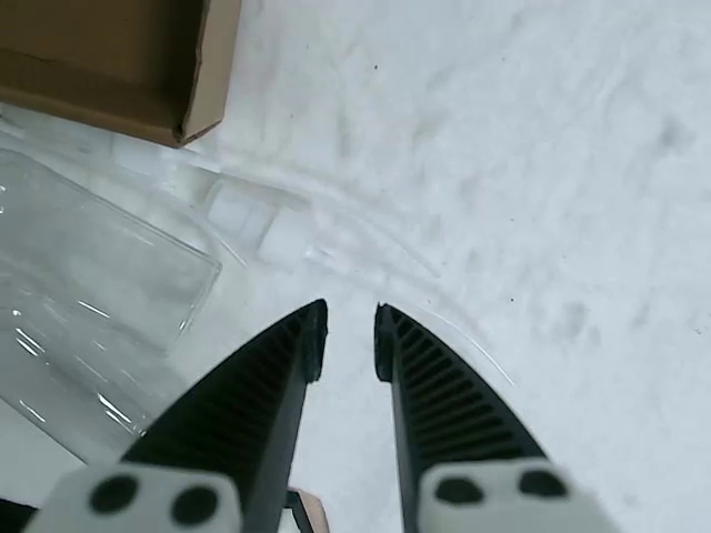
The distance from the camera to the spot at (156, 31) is 0.169 m.
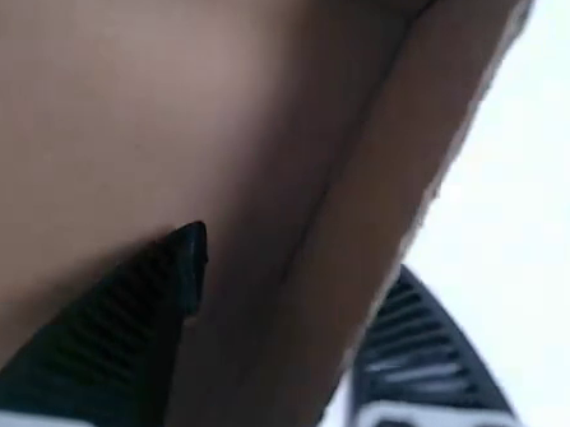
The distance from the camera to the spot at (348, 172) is 0.127 m.
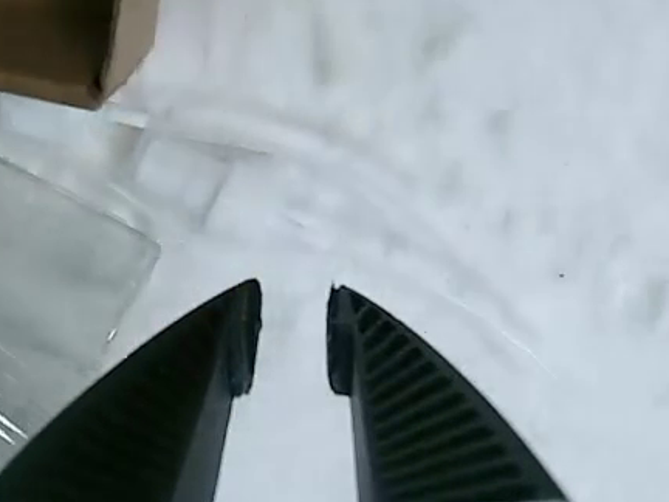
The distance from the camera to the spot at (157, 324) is 0.222 m.
